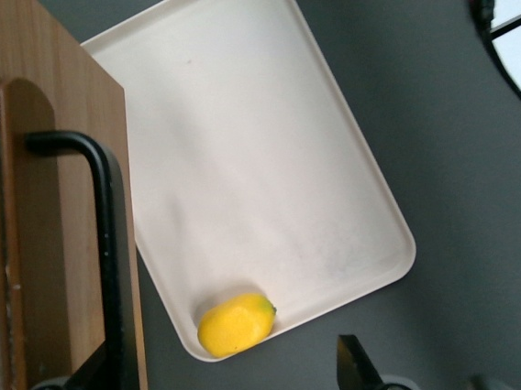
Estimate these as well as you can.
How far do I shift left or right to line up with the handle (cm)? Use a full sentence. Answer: Laterally, the handle lies away from the gripper tips by 4.1 centimeters to the left.
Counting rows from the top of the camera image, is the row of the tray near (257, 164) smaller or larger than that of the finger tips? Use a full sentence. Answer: The row number is smaller for the tray near (257, 164).
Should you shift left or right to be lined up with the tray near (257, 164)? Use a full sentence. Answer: The lateral correction needed for the tray is to the right.
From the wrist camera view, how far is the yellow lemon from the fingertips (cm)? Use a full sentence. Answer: Right now, the yellow lemon is 19.5 centimeters from the gripper tips.
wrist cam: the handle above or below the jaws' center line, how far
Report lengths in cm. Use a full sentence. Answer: The gripper's vertical error to the handle, expressed in its own frame, is 4.5 centimeters up.
